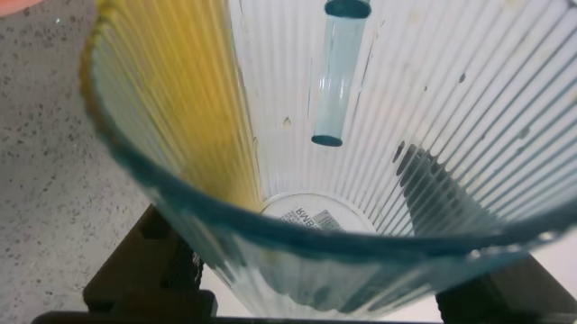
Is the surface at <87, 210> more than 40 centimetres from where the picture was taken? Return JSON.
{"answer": false}
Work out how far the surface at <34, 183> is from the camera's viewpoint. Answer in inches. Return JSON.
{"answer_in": 7.2}
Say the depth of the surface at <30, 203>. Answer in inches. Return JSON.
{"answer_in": 7.2}
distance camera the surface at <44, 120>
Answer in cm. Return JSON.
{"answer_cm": 17.8}
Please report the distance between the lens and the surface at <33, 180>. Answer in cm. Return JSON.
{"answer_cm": 18.1}
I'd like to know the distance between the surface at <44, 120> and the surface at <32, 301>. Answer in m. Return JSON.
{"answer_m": 0.131}
